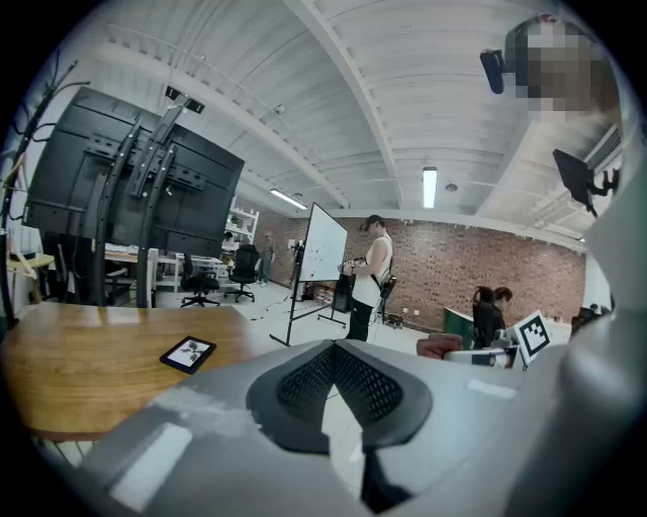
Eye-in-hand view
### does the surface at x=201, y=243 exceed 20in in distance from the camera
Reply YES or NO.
YES

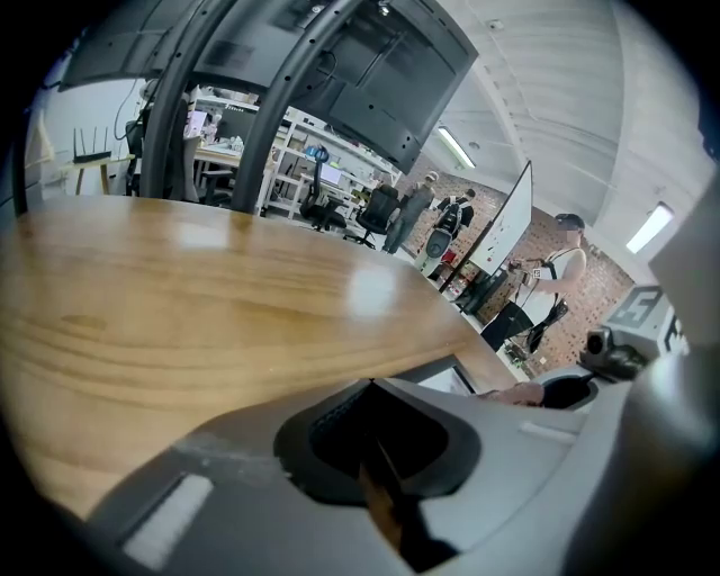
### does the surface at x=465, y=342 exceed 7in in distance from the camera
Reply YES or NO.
YES

